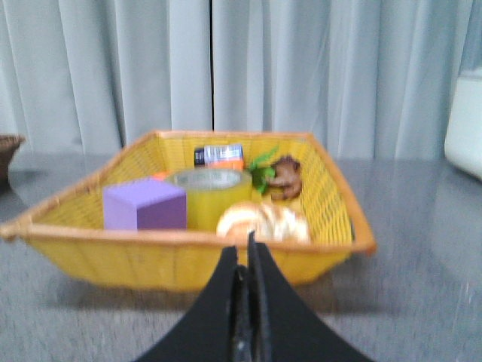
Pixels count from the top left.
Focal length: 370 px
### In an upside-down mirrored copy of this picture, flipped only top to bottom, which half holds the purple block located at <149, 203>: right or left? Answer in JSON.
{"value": "left"}

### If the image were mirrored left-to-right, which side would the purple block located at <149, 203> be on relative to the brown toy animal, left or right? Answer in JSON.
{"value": "right"}

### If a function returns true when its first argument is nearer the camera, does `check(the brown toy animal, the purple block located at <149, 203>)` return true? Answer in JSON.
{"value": "no"}

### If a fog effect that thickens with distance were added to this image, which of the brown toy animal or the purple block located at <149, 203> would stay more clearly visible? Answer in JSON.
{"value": "the purple block"}

